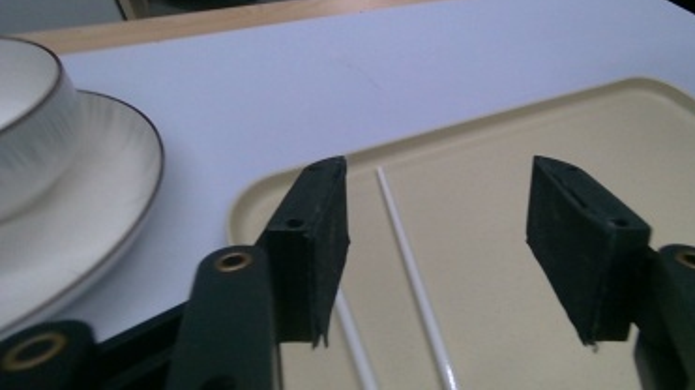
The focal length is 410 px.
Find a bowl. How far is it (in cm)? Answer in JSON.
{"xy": [25, 167], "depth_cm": 19.1}
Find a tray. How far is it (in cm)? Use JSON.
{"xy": [694, 173], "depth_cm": 29.1}
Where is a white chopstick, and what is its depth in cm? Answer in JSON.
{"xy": [418, 285], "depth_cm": 21.5}
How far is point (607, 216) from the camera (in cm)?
7.3
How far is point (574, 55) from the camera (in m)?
0.404
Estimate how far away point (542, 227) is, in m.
0.094
